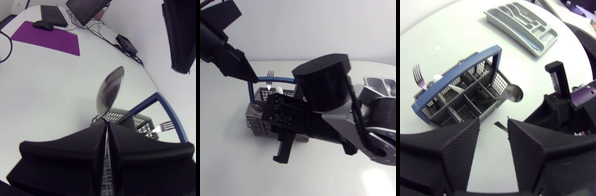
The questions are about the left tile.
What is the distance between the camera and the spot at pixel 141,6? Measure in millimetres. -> approx. 1004 mm
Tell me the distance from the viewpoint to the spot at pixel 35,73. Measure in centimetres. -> approx. 36.8 cm
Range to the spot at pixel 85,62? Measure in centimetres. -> approx. 54.6 cm
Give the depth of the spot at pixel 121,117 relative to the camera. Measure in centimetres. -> approx. 29.8 cm
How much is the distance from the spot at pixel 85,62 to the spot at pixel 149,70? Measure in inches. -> approx. 22.3 in
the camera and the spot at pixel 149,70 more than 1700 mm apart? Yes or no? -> no
